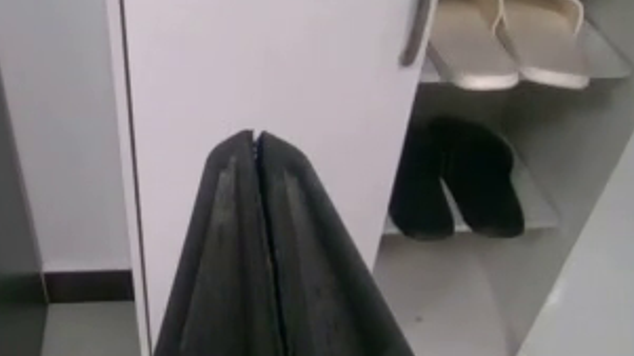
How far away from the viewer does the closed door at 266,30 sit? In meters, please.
0.506 meters.
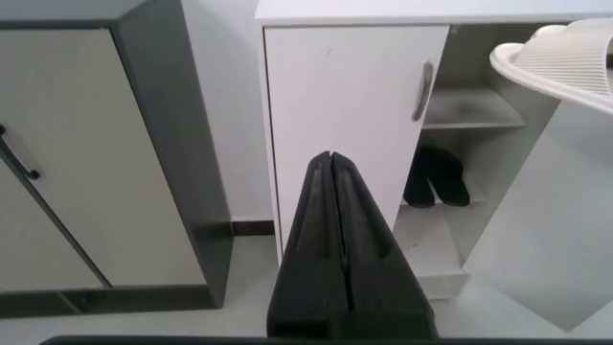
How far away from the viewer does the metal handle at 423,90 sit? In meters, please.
0.428 meters.
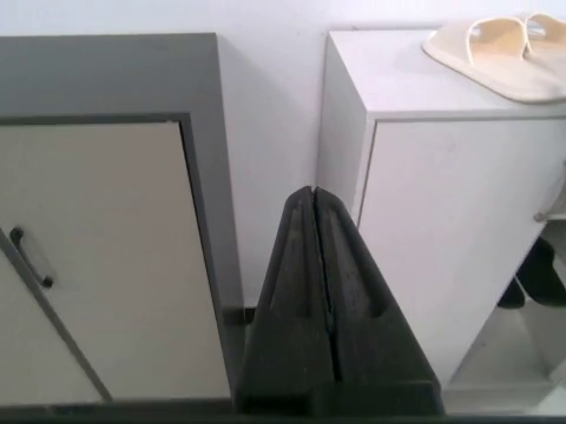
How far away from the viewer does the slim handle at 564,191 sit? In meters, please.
0.412 meters.
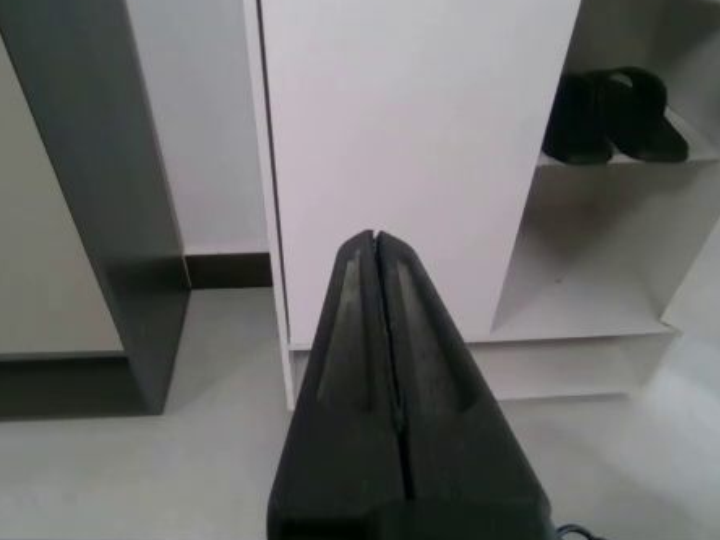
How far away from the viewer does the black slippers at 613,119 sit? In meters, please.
0.568 meters.
